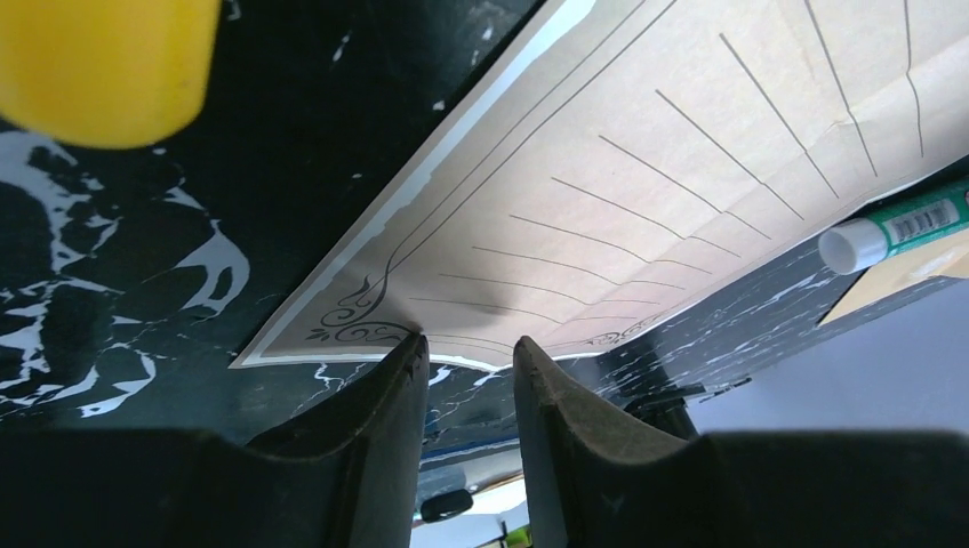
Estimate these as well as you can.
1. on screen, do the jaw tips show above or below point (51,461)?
Above.
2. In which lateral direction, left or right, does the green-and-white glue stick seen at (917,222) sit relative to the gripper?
Right.
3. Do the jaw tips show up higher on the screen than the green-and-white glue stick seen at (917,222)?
No.
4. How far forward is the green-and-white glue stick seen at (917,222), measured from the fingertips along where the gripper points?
1.9 inches.
